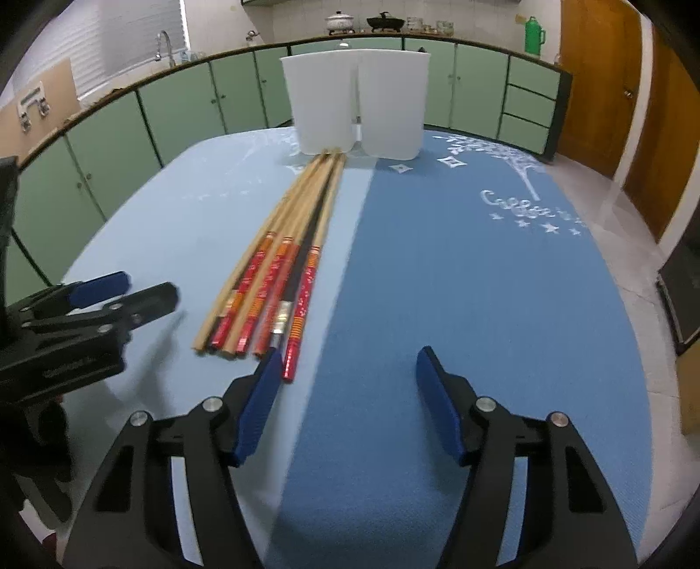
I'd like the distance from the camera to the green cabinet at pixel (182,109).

100.1 cm

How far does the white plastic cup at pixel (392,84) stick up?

11.3 cm

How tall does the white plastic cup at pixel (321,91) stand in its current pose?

11.4 cm

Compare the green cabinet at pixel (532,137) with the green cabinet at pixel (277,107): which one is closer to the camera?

The green cabinet at pixel (532,137)

